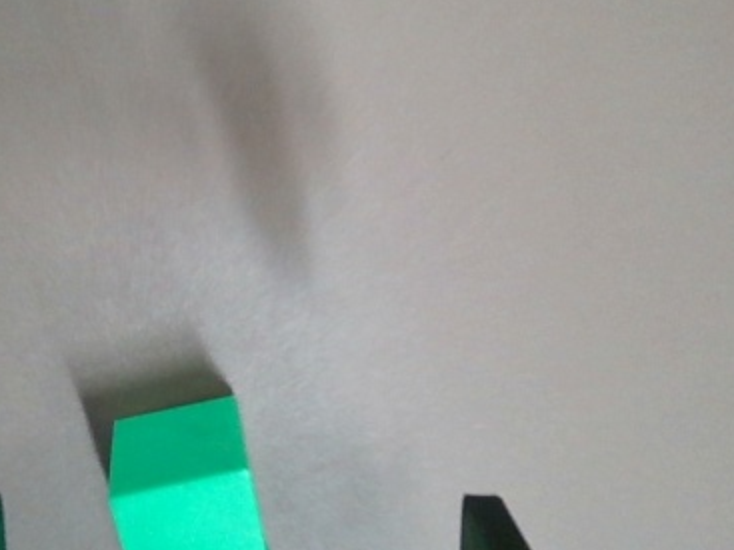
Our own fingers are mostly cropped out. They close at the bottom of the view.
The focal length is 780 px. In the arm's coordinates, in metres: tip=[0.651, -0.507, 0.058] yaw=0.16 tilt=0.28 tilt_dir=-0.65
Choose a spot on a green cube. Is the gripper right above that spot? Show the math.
Green cube: pixel (183, 493)
Where the gripper would land: (223, 492)
Gap right in the image ≈ -0.010 m
Gap up in the image ≈ 0.001 m
Image right, in the arm's axes = (cos(yaw), sin(yaw)) = (cos(0.16), sin(0.16)) = (0.987, 0.159)
Image up, in the arm's axes = (-sin(yaw), cos(yaw)) = (-0.159, 0.987)
Move = gap right × image right + gap up × image up = -0.010 × (0.987, 0.159) + 0.001 × (-0.159, 0.987) = (-0.010, -0.001) m
New position = tip + move = (0.651, -0.507) + (-0.010, -0.001) = (0.641, -0.508) m
Length of the move = √((-0.010)² + (-0.001)²) = 0.010 m
Lined up (within 0.02 m)? 0.010 < 0.02, so yes
